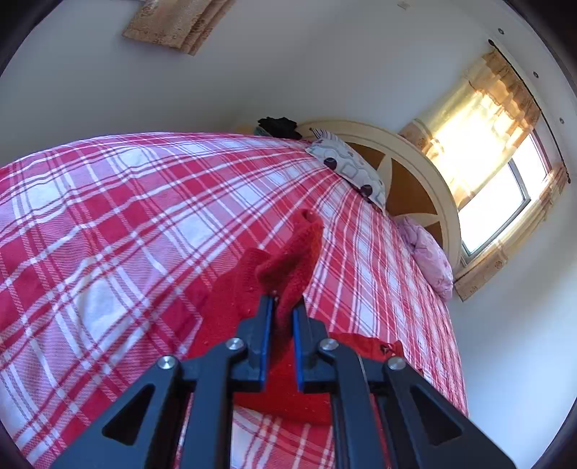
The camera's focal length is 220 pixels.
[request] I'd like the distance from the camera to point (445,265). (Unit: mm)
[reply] approximately 1250 millimetres
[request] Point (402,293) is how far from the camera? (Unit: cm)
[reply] approximately 67.0 centimetres
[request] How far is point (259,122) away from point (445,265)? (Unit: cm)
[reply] approximately 164.2 centimetres
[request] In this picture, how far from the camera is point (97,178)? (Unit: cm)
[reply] approximately 19.9 centimetres
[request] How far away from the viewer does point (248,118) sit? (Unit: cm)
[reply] approximately 168.8 centimetres
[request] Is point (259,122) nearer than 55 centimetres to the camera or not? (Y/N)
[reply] N
